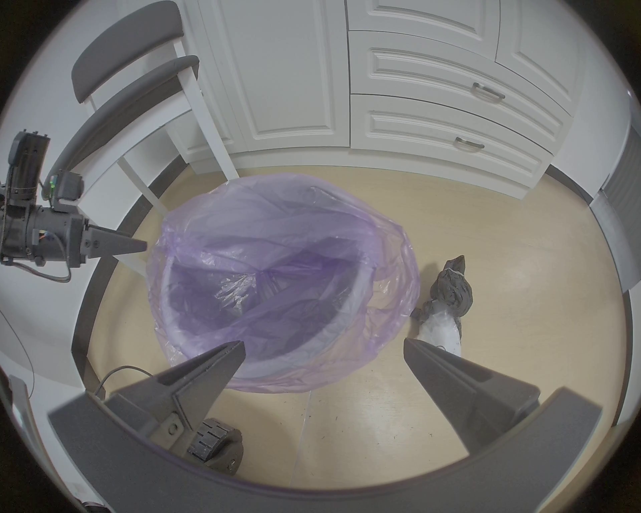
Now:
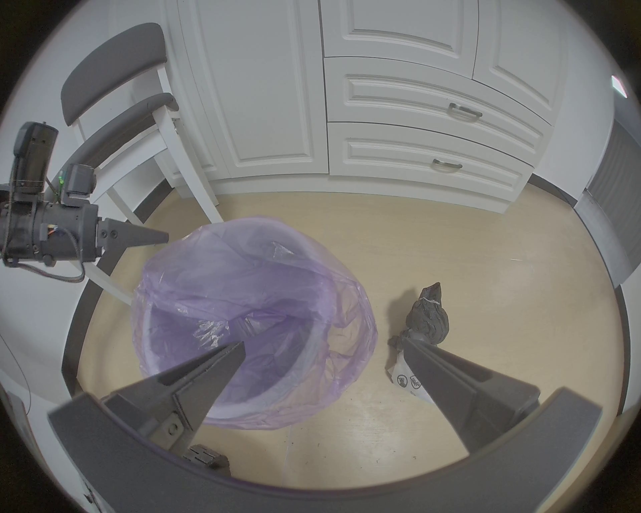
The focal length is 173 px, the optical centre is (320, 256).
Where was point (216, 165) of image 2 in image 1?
[233, 138]
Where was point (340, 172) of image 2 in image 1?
[361, 146]
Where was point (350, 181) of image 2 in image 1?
[371, 155]
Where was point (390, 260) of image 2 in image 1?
[412, 233]
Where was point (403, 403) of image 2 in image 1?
hidden
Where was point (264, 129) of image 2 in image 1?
[285, 100]
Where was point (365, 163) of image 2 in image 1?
[387, 137]
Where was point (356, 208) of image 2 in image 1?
[377, 183]
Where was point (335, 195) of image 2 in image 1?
[355, 169]
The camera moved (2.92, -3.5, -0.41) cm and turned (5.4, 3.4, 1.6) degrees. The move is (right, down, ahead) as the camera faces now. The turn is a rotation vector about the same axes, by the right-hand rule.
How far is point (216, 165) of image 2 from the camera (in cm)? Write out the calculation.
In image 1: (233, 138)
Lens distortion: too large to triangulate
Estimated depth ≈ 57.5 cm
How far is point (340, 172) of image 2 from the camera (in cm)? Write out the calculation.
In image 1: (361, 146)
Lens distortion: too large to triangulate
Estimated depth ≈ 56.0 cm
